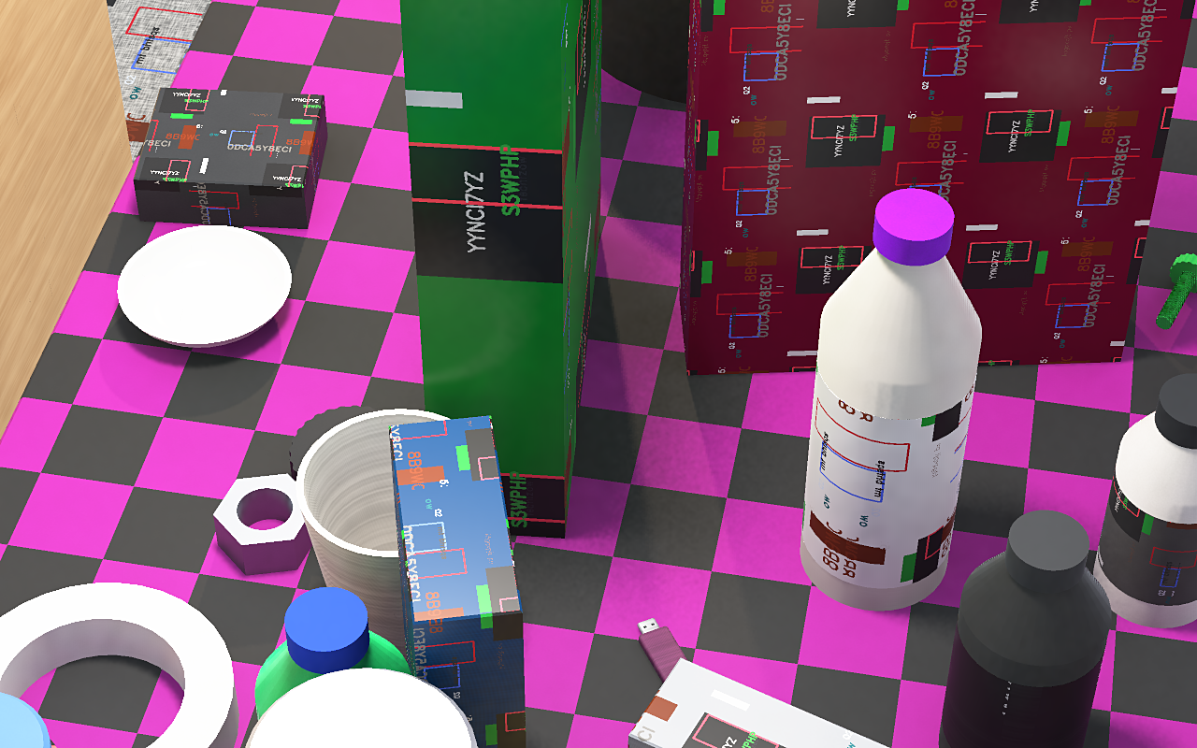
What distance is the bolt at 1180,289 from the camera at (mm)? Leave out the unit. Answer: 1237
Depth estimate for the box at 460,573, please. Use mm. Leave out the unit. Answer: 903
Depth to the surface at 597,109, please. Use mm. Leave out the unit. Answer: 1196
